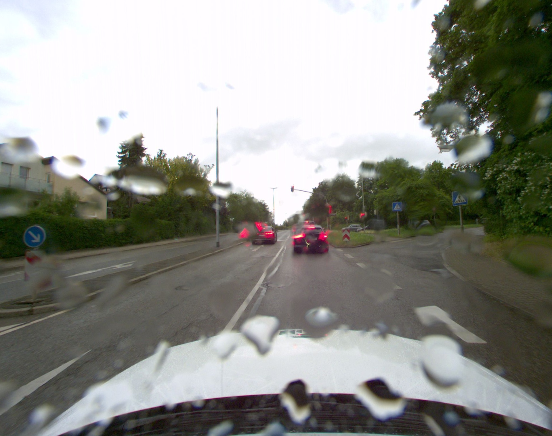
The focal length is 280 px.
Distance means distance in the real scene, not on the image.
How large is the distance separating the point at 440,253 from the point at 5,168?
1388 inches

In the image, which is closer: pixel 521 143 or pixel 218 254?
pixel 521 143

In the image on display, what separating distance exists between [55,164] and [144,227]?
11.1 meters

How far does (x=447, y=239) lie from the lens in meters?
20.5

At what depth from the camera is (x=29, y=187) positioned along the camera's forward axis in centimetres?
2712

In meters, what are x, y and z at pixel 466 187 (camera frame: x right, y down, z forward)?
(9.96, -1.59, 13.83)

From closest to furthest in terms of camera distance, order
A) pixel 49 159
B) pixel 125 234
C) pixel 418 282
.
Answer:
pixel 418 282 → pixel 125 234 → pixel 49 159

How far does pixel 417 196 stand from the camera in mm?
27012

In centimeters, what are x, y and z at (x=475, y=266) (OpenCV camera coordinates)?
(644, 155, 846)

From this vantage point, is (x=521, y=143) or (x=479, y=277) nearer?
(x=479, y=277)

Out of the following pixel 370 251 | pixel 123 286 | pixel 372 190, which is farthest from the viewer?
pixel 372 190

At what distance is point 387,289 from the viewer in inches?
245

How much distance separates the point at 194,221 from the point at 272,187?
95.2 feet

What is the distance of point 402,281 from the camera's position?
7.08m

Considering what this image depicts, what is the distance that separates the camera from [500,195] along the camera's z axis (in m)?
9.53

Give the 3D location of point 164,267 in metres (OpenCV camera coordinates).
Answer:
(-3.92, 1.76, 10.26)

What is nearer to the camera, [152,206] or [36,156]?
[36,156]

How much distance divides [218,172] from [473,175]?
14.7 metres

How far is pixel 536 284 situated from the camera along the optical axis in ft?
18.7

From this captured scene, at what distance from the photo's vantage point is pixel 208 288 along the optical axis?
701 cm

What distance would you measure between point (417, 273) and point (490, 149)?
813cm

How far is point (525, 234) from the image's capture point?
8650 millimetres

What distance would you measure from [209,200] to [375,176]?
1398 inches
